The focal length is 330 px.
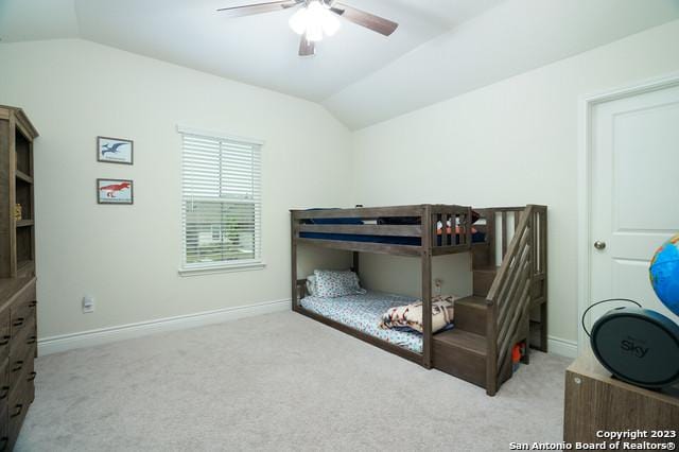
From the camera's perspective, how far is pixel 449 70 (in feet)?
9.75

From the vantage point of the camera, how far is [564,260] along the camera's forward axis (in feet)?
8.41

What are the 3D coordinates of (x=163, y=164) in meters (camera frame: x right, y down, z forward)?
(-1.65, -0.57, 3.14)

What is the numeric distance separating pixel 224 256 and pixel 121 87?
5.85ft

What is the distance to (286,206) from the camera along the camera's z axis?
12.9 feet

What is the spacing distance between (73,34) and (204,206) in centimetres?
168

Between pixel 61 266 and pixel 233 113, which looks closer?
pixel 61 266

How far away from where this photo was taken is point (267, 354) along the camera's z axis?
2607 millimetres

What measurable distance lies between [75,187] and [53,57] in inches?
40.3

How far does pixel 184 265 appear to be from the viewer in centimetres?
324

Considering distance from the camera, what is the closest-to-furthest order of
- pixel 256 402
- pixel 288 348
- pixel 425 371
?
pixel 256 402 → pixel 425 371 → pixel 288 348

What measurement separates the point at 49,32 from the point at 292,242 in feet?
8.88

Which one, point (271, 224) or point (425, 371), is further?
point (271, 224)

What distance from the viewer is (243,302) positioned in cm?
361

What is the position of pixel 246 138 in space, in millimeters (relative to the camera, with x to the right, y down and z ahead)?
(-1005, -948, 3609)

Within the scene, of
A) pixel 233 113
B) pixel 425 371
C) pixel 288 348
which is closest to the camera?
pixel 425 371

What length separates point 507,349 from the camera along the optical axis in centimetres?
212

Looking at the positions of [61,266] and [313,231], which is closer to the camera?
[61,266]

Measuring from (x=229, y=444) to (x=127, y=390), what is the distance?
36.2 inches

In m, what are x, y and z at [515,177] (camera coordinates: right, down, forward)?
(1.49, -0.41, 2.84)

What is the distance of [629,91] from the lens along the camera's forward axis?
7.30ft

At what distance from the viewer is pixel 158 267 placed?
3113mm

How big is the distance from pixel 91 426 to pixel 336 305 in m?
2.15
